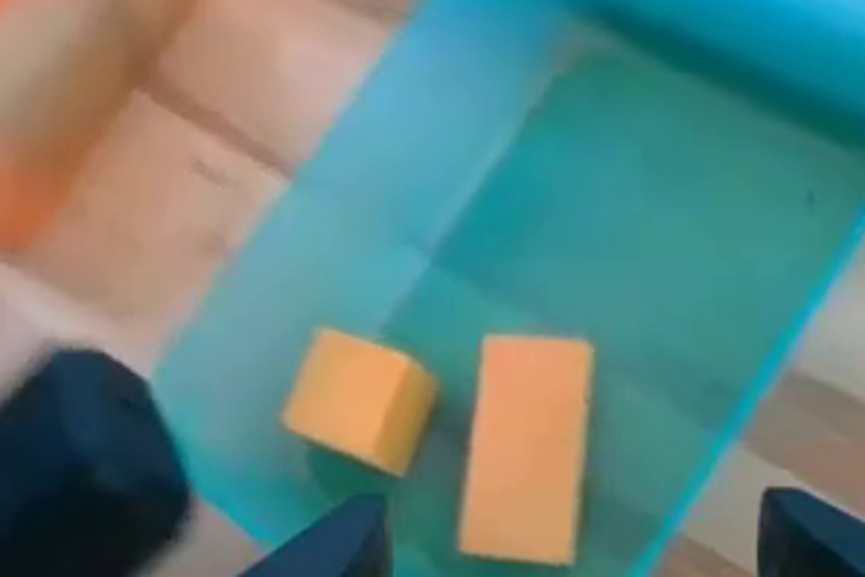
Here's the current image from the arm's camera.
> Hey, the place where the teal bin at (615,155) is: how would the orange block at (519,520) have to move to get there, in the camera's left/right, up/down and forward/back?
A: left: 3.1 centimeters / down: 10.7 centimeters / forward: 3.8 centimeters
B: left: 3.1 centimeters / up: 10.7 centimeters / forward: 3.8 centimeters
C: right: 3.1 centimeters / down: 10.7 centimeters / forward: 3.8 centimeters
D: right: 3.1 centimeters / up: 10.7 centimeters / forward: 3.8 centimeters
D
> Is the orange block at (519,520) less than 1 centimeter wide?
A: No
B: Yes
A
